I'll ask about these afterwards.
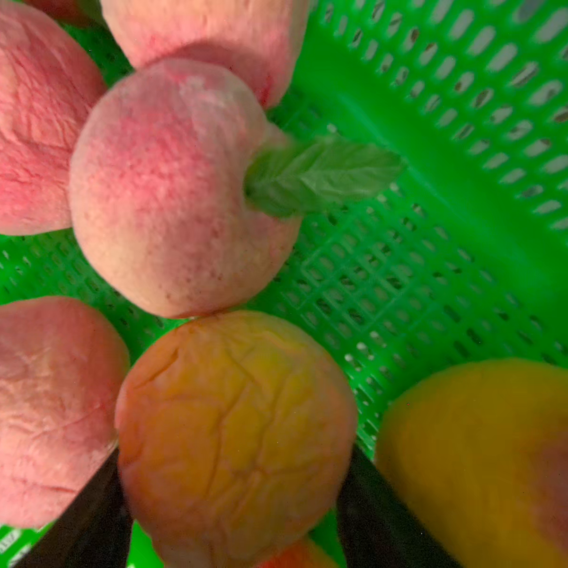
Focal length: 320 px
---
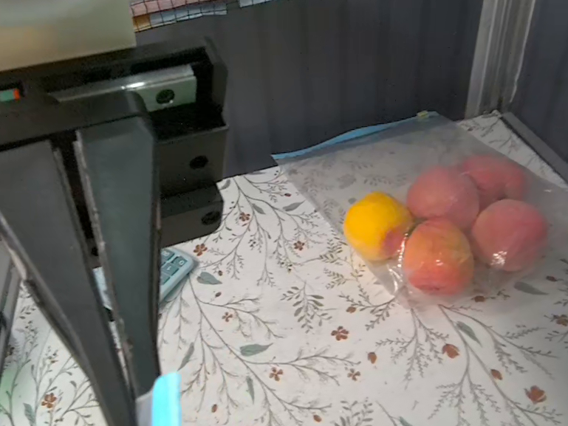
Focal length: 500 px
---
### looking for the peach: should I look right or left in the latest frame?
Right

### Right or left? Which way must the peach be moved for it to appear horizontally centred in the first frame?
Right

